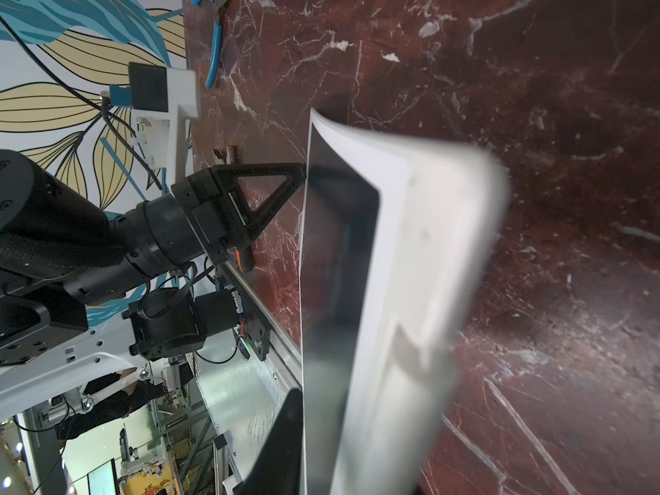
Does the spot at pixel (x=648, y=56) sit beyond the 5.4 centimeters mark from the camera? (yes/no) Yes
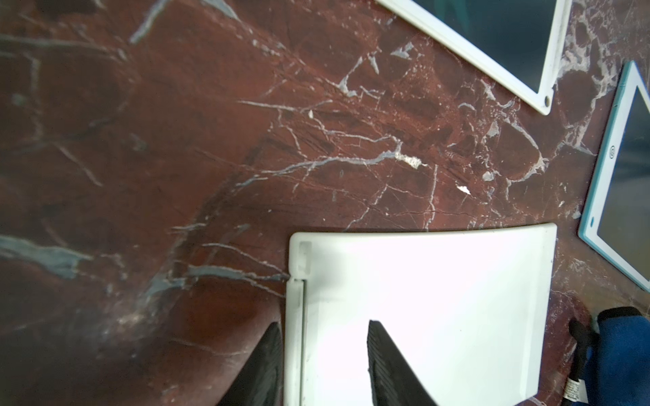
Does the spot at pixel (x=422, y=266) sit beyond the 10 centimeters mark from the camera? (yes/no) Yes
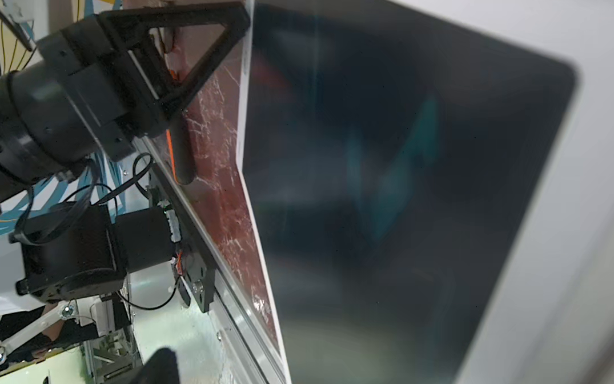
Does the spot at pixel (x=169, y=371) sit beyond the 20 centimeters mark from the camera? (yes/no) No
